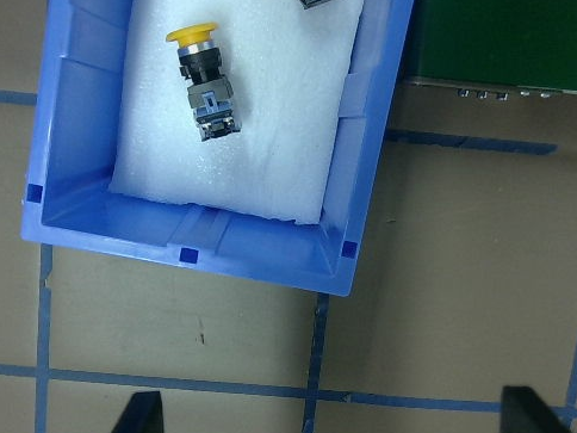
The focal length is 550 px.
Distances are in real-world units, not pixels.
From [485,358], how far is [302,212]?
225 mm

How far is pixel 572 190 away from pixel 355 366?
0.24 metres

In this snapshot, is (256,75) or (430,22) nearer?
(430,22)

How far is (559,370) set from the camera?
0.51 meters

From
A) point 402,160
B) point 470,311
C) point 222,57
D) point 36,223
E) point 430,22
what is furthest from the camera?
point 470,311

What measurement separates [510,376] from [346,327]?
16.0 centimetres

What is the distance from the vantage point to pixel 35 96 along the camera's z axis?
44.2cm

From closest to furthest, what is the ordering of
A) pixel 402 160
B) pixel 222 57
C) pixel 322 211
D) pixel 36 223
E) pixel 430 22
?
1. pixel 36 223
2. pixel 430 22
3. pixel 222 57
4. pixel 322 211
5. pixel 402 160

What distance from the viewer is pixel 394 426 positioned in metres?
0.51

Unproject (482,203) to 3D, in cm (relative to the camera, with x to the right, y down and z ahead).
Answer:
(16.6, -1.1, 47.6)

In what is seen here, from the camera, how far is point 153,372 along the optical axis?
1.615 ft

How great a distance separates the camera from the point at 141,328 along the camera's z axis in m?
0.48

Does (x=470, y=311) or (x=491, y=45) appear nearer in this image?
(x=491, y=45)

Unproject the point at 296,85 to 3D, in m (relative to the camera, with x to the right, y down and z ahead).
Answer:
(0.006, -0.099, 0.413)

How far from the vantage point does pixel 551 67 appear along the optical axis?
38.7cm

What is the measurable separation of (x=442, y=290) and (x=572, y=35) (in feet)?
0.75

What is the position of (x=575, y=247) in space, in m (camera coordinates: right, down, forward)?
(0.252, 0.027, 0.488)

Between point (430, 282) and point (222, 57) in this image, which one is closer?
point (222, 57)

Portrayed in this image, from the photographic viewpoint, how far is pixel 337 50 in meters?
0.41

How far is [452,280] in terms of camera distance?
48.9 cm

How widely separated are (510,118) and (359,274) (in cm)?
18.3

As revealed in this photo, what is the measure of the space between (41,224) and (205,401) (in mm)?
248

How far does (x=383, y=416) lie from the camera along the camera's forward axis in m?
0.51
